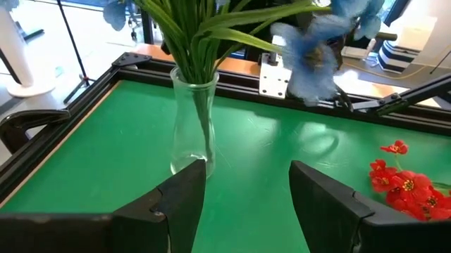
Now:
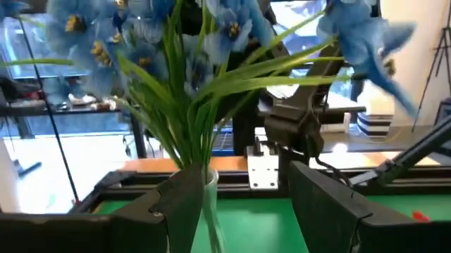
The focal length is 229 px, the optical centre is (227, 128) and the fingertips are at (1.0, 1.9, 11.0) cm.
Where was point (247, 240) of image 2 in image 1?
[248, 136]
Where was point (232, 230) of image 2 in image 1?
[236, 125]
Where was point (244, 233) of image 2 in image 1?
[246, 131]
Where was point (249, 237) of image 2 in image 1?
[250, 134]
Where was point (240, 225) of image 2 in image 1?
[243, 124]
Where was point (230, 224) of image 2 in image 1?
[235, 120]
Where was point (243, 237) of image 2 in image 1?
[244, 135]
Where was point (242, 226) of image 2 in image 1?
[244, 124]
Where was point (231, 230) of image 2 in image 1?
[235, 125]
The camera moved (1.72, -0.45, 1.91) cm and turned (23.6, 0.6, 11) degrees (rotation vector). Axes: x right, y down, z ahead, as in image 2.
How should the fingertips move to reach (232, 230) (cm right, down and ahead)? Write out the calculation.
In image 1: (236, 125)
Lens distortion: small, but the point shifts too little to triangulate reliably
Depth ≈ 33.4 cm
Right of the camera = (x - centre x) * depth / focal length = (232 - 227) * 33.4 / 229 = 0.7 cm
Down from the camera = (y - centre y) * depth / focal length = (230 - 128) * 33.4 / 229 = 14.9 cm
Offset = (right, down, depth) - fingertips = (0.7, 14.9, 33.4) - (1.0, 1.9, 11.0) = (-0.3, 13.0, 22.4) cm
Between the fingers? no
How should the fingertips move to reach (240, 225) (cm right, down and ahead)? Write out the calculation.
In image 1: (243, 124)
Lens distortion: small
With the camera's turn undone = (243, 124) rotated by (-23.6, -0.6, -11) degrees = (250, 219)
Parallax in x = 250 - 240 = 10 px
Pixels from centre = 250 - 227 = 23 px
Depth = (focal length * move right - pixels from centre * move ahead) / parallax = (229 * 1.72 - 23 * 1.91) / 10 = (393.88 - 43.93) / 10 = 349.95 / 10 = 35.0 cm
Right of the camera ≈ 2.0 cm
Down from the camera ≈ 15.0 cm
Offset = (right, down, depth) - fingertips = (2.0, 15.0, 35.0) - (1.0, 1.9, 11.0) = (1.0, 13.1, 24.0) cm
Between the fingers? no
